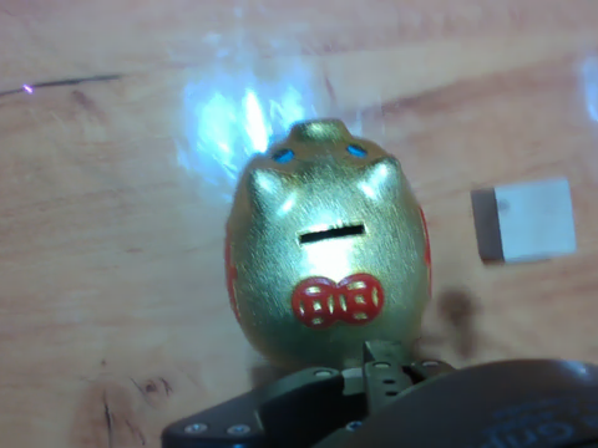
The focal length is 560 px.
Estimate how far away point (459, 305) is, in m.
0.431
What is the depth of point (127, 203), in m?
0.421
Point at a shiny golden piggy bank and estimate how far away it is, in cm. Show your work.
Location: (329, 256)
Edges: (226, 243), (427, 243)
Apparent span = 427 - 226 = 201 px
Real span ~ 12.0 cm
Distance from the camera = focal length * real span / apparent span = 560 * 12.0 / 201 = 33.4 cm
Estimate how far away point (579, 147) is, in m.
0.430
